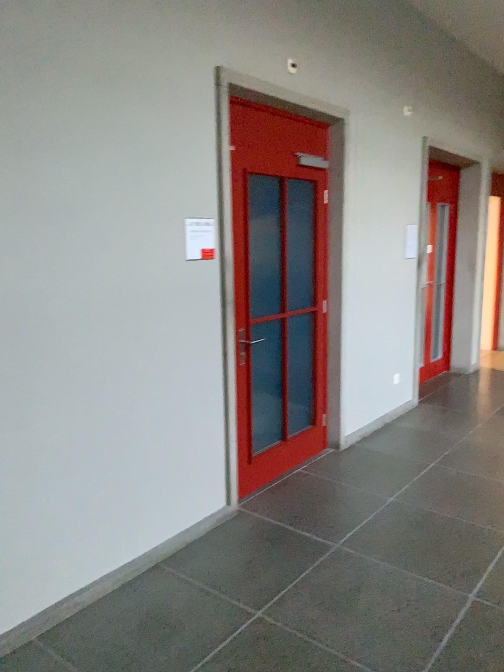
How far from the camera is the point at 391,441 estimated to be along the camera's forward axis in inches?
177

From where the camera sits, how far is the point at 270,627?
7.63 ft

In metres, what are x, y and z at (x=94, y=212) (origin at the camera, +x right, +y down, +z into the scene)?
(-0.67, -0.50, 2.40)

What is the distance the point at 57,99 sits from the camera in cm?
221

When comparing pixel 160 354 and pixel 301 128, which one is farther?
pixel 301 128

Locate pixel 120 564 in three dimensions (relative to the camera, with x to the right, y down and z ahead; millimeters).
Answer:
(-623, 1129, 2672)

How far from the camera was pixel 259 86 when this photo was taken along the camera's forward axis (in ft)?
10.6

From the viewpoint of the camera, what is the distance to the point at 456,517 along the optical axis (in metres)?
3.25

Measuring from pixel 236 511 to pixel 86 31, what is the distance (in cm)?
260

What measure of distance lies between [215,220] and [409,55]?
10.2 ft

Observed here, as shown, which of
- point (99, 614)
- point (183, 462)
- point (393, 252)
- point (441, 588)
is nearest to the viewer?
point (99, 614)

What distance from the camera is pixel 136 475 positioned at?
272 centimetres

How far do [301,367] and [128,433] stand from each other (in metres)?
1.95

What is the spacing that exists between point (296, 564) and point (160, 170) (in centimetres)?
205

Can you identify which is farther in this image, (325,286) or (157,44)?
(325,286)

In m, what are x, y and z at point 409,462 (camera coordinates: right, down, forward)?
(1.15, 0.97, 4.05)

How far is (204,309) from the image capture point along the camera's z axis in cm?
303

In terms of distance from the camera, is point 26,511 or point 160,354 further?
point 160,354

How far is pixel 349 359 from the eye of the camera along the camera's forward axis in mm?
4430

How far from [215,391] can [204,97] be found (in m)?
1.58

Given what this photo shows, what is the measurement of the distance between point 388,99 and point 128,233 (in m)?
3.05

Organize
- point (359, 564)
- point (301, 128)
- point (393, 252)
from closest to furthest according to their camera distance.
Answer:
1. point (359, 564)
2. point (301, 128)
3. point (393, 252)

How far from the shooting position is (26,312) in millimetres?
2188
